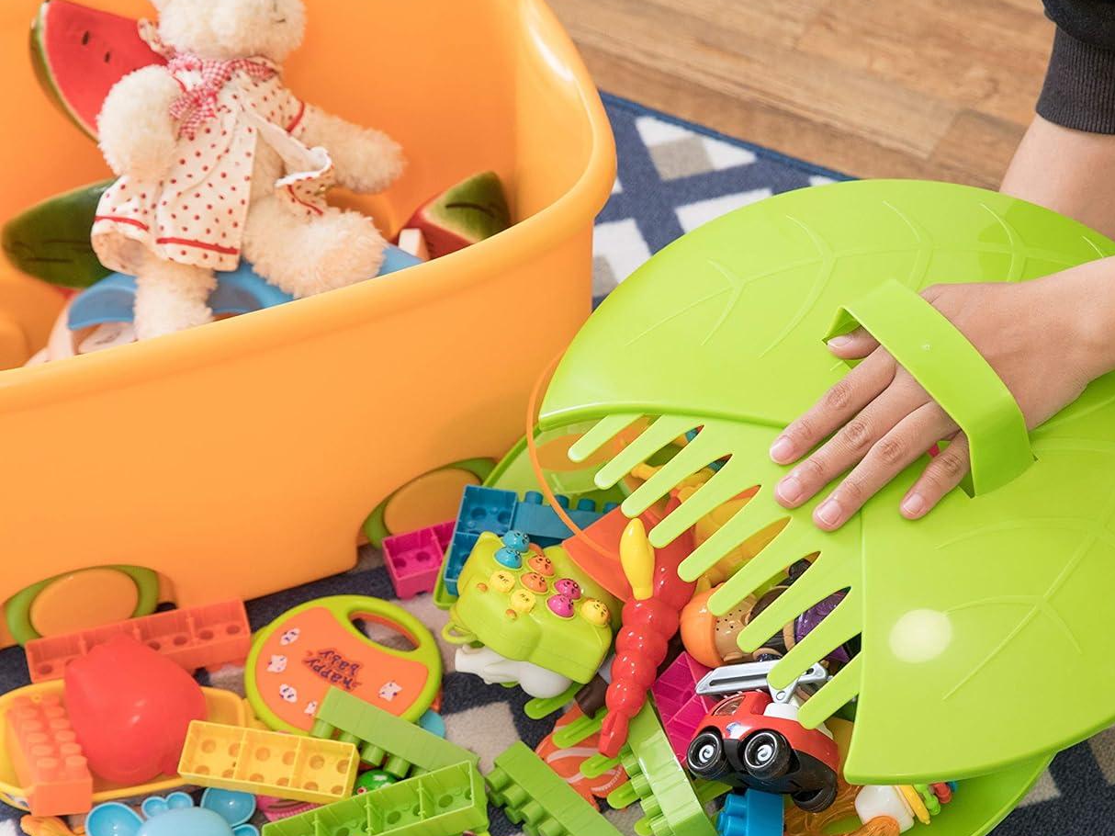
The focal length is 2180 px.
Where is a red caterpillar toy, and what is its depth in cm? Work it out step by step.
Location: (642, 625)
Edge pixels: (612, 754), (675, 537)
Apparent size = sqrt((675 - 612)**2 + (754 - 537)**2) = 226 px
Actual size ~ 12.3 cm
Distance from the camera = focal length * actual size / apparent size = 2180 * 12.3 / 226 = 118.6 cm
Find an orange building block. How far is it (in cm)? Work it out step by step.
Location: (156, 632)
Edge pixels: (27, 654), (247, 629)
Apparent size = sqrt((247 - 27)**2 + (654 - 629)**2) = 221 px
Actual size ~ 12.5 cm
Distance from the camera = focal length * actual size / apparent size = 2180 * 12.5 / 221 = 123.3 cm
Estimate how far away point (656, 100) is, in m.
1.567
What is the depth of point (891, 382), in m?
1.074
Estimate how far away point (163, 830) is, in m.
1.148
